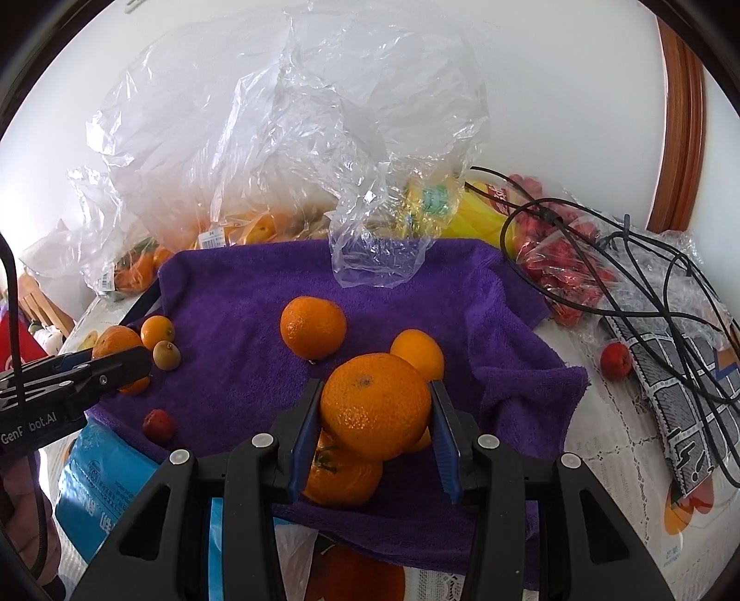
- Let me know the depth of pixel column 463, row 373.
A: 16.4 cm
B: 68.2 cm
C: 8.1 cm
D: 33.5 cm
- A
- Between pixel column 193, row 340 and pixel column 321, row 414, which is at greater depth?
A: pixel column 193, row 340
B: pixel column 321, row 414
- A
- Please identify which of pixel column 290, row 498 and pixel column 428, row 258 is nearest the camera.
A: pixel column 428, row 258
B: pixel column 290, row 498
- B
